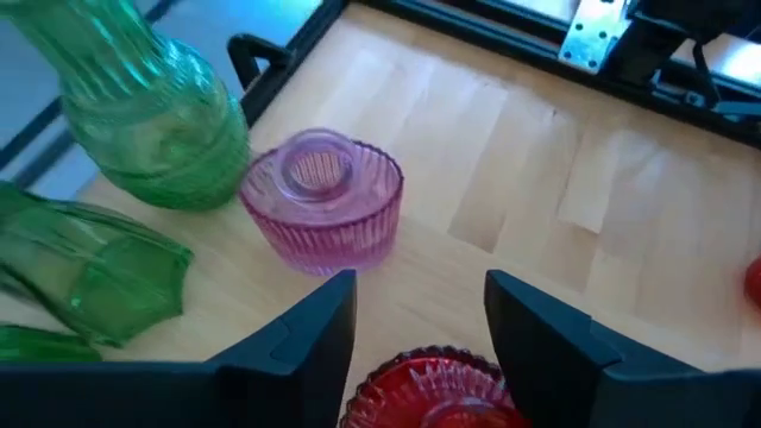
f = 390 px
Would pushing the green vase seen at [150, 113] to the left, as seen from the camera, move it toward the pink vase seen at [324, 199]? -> no
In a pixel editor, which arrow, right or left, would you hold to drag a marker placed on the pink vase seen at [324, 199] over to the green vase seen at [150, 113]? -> left
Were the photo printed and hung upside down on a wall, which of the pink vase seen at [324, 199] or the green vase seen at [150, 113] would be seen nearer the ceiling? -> the pink vase
